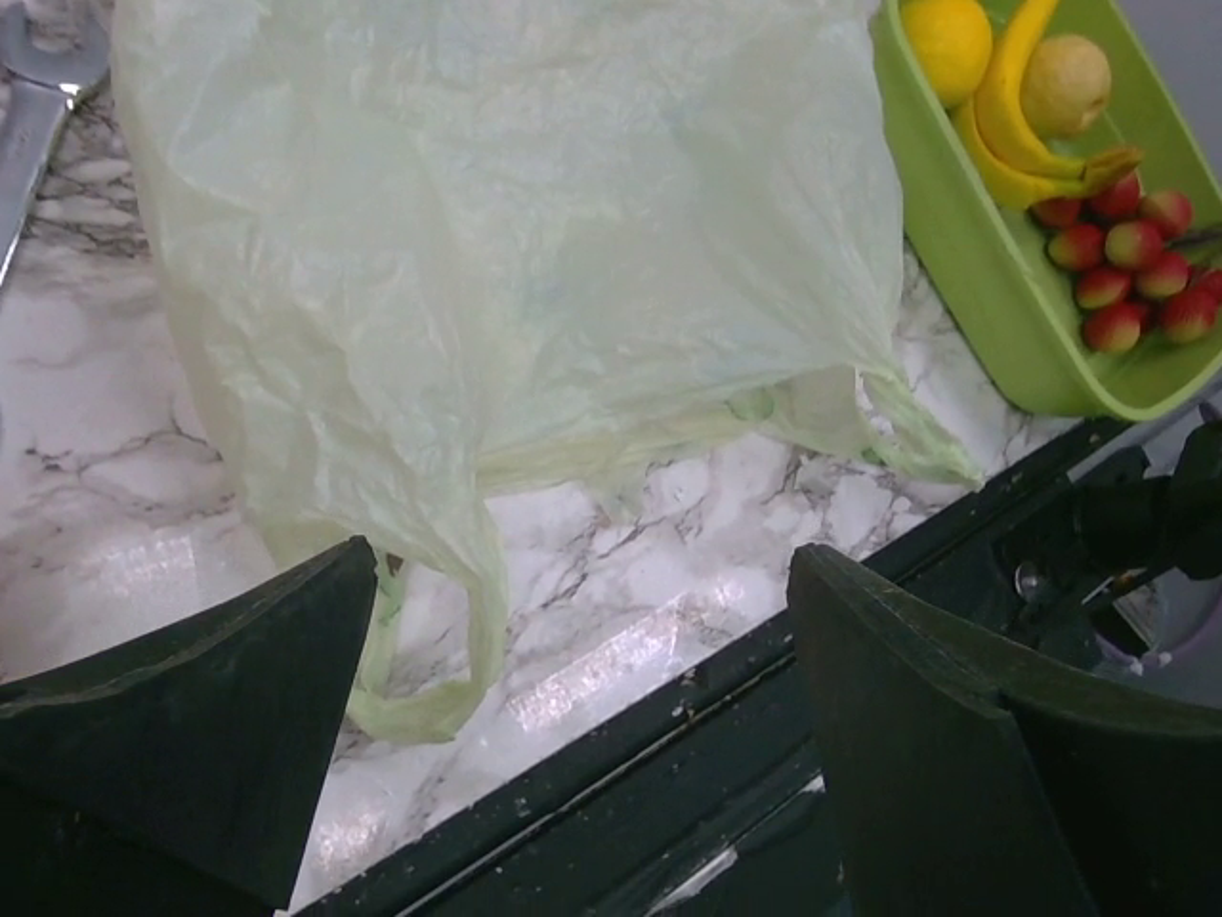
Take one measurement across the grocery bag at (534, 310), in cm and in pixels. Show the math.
Actual size ≈ 32.4 cm
Edges: (192, 391), (900, 225)
Apparent size = √((900 - 192)² + (391 - 225)²) = 727 px
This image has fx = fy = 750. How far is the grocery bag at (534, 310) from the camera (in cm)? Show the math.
Depth = focal length × actual size / apparent size = 750 × 32.4 / 727 = 33.4 cm
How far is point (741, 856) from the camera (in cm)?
39.5
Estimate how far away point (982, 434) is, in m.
0.540
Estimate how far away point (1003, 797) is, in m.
0.068
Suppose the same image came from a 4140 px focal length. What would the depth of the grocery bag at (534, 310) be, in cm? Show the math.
Depth = focal length × actual size / apparent size = 4140 × 32.4 / 727 = 184.5 cm
